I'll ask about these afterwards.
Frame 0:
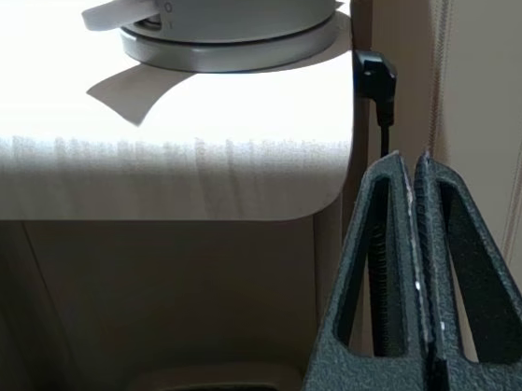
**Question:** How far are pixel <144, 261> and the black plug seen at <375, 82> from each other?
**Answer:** 47 cm.

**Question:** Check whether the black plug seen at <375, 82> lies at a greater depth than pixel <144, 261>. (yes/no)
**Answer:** No.

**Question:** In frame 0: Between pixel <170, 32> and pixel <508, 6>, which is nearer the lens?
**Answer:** Pixel <170, 32>.

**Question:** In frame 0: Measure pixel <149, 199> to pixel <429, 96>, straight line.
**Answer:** 48 cm.

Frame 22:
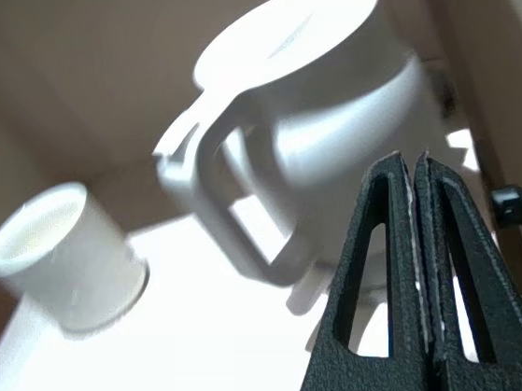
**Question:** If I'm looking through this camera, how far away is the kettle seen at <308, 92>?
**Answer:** 34 cm.

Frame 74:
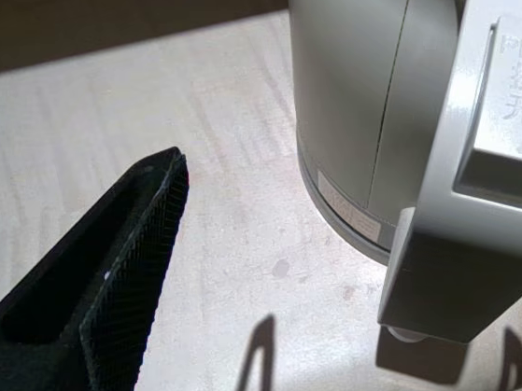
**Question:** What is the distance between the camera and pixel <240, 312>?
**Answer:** 27 cm.

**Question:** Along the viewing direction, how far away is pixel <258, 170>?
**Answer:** 28 cm.

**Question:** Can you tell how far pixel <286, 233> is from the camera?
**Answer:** 27 cm.

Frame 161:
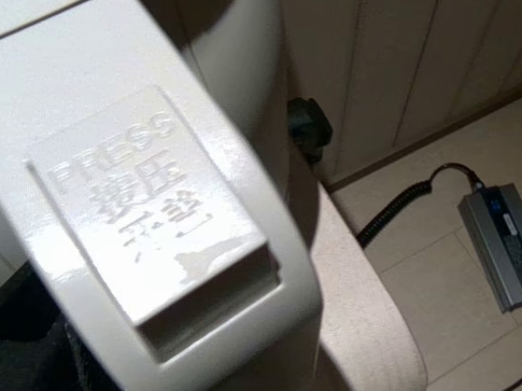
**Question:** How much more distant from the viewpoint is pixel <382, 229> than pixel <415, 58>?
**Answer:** 23 cm.

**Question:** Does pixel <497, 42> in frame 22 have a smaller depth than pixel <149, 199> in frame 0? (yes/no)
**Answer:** No.

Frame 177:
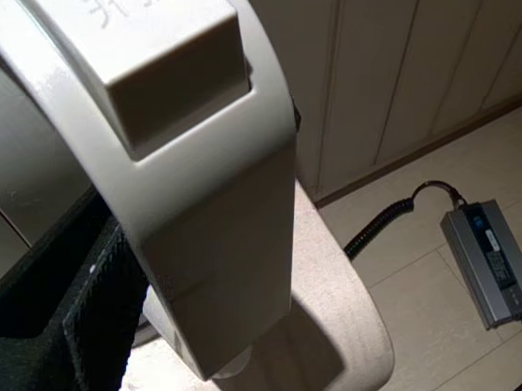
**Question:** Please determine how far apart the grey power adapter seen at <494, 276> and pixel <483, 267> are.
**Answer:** 2 cm.

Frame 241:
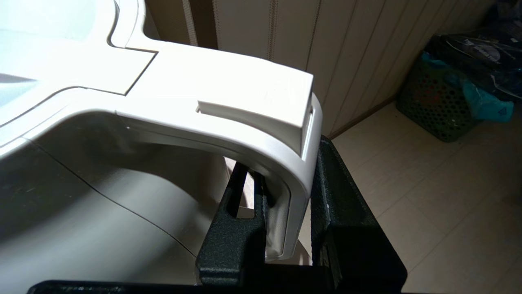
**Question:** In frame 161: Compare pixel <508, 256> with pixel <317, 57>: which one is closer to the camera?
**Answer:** Pixel <317, 57>.

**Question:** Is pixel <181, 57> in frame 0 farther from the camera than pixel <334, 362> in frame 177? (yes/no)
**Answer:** Yes.

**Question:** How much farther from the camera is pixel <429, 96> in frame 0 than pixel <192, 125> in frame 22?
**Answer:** 39 cm.

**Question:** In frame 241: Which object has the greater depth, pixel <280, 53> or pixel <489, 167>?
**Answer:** Pixel <489, 167>.

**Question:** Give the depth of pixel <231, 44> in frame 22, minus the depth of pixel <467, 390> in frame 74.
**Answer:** 13 cm.

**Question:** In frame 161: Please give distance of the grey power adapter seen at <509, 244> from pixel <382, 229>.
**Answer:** 23 cm.

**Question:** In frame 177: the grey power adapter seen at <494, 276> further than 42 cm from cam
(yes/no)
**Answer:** Yes.

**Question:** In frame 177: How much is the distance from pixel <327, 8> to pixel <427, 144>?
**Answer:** 56 cm.

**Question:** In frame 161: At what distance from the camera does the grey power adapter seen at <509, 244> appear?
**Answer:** 101 cm.

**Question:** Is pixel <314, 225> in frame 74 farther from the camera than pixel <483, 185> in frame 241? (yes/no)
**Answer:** No.

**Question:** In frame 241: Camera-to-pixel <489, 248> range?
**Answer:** 99 cm.

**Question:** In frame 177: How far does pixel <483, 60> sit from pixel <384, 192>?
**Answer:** 32 cm.

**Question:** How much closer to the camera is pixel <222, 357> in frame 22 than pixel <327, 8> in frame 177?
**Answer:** 22 cm.

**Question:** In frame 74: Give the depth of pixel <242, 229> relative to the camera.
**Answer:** 27 cm.

